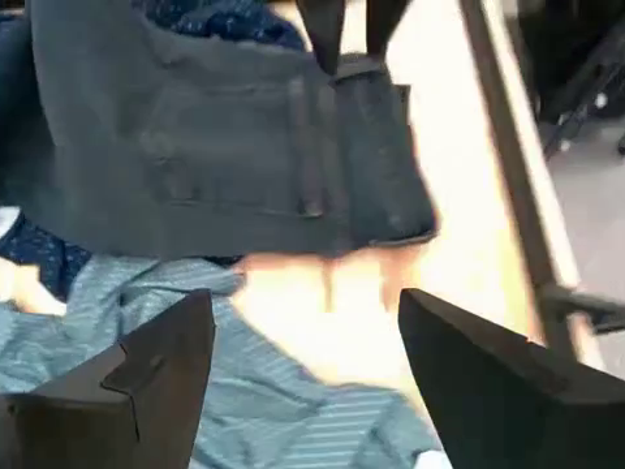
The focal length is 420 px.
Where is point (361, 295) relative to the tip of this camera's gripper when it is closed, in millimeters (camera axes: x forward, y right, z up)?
(315, 47, -41)

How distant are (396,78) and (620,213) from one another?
1.11m

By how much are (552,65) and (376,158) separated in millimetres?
1025

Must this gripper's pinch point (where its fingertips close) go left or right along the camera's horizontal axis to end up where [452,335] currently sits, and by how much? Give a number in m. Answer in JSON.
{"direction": "right", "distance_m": 0.027}

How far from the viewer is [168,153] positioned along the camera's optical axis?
0.41 metres

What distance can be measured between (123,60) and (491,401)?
0.42 m

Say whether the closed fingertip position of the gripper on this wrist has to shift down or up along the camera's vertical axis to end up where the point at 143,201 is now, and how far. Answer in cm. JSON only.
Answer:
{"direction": "up", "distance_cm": 5.1}

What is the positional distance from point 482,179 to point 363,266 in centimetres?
15.9

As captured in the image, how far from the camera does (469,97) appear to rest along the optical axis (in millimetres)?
494

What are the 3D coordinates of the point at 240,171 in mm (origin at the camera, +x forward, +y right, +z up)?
(405, -71, 61)

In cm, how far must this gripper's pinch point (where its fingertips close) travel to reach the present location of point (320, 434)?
29.9

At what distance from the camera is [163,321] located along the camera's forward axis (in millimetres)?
80

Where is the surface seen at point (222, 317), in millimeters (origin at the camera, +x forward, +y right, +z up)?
(386, -85, -77)

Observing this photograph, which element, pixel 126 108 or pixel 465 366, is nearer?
pixel 465 366

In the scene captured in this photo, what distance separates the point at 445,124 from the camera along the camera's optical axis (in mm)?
484

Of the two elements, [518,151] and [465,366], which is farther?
[518,151]

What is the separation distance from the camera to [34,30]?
33.5cm

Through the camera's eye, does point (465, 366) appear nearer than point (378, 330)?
Yes

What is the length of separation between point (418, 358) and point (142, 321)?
0.34 meters

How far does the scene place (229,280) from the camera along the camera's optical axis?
1.312ft

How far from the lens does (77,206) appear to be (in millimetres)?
391

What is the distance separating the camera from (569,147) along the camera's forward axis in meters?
1.35

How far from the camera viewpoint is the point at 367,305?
0.42m

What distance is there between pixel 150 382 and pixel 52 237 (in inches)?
17.11

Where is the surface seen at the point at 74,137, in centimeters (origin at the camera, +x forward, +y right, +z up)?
(36.7, -21.8, 8.9)
